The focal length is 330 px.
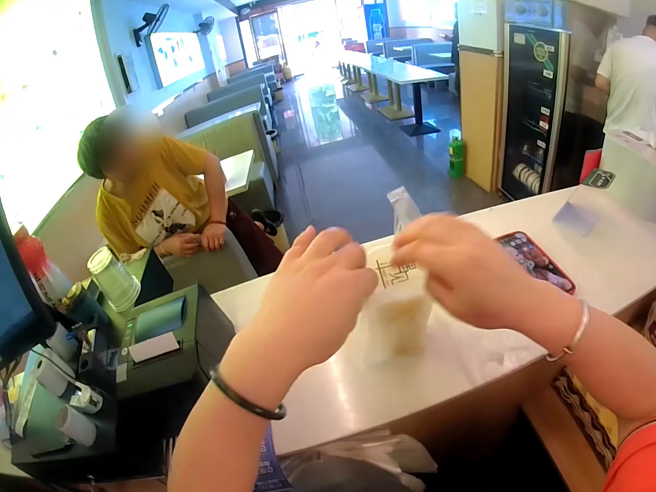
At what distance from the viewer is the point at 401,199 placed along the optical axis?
12.89 inches

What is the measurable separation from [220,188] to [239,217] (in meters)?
0.281

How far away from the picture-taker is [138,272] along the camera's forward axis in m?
0.530

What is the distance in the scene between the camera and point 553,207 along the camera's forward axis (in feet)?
1.834

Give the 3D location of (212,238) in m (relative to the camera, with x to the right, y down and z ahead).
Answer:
(-0.421, -0.033, 1.129)

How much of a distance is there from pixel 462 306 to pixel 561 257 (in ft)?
1.181

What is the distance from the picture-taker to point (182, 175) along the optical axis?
1.098 meters

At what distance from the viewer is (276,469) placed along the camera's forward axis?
332mm

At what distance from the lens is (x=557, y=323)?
199 mm

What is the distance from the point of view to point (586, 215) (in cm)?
50.8

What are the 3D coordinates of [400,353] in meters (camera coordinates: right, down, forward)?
(0.086, 0.131, 0.373)

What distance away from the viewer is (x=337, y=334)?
23.0cm

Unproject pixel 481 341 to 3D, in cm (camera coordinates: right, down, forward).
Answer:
(19.5, 12.3, 37.2)

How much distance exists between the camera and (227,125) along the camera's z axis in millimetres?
2560
